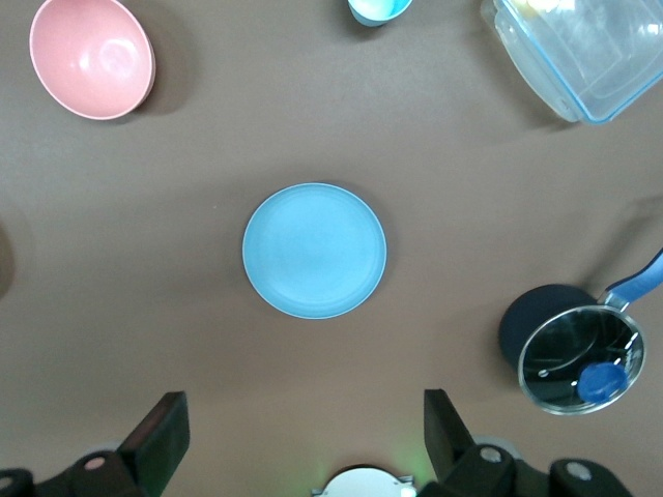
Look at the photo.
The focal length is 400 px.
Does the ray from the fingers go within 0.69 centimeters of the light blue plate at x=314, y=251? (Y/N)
N

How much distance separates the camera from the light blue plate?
The distance between the lens and the light blue plate is 57.8 centimeters.

